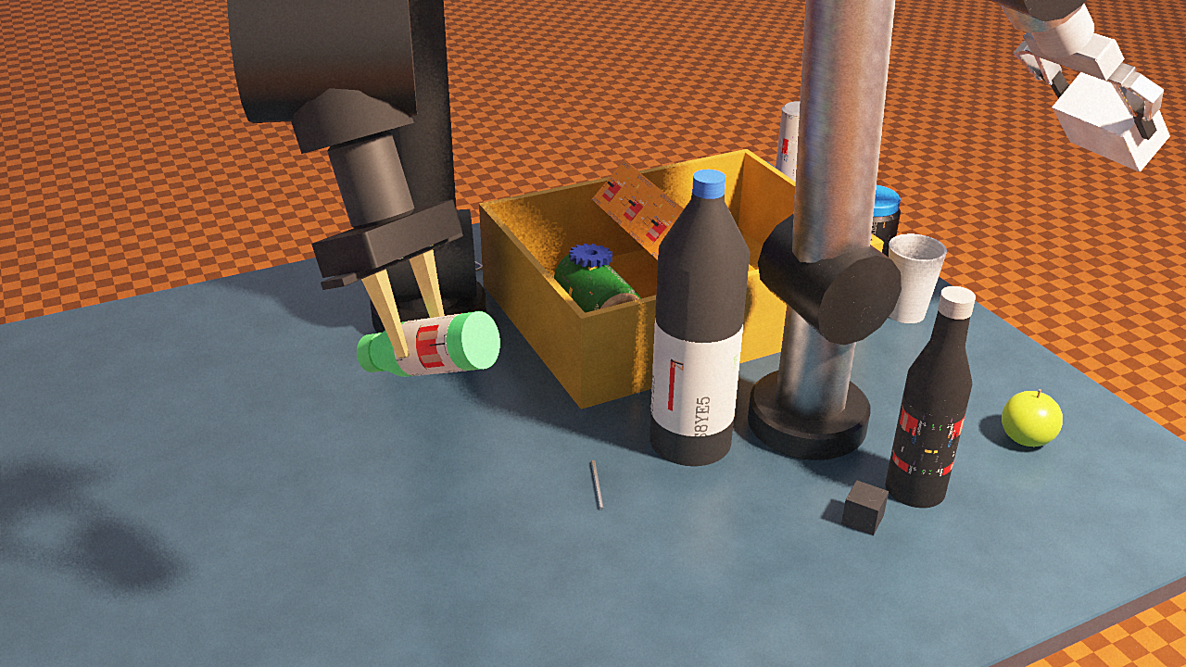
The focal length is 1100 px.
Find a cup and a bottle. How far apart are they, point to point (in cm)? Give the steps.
Cup: at (915, 273), depth: about 133.8 cm
Bottle: at (435, 346), depth: about 80.1 cm
Difference across the image: about 51.4 cm
Depth difference = 133.8 - 80.1 = 53.7 cm
Straight-line distance = sqrt(difference across the image^2 + depth difference^2) = sqrt(51.4^2 + 53.7^2) = 74.3 cm
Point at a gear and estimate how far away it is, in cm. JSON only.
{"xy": [590, 255], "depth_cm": 135.5}
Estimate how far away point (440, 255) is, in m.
1.286
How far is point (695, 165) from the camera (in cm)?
150.2
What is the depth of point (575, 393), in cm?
123.4
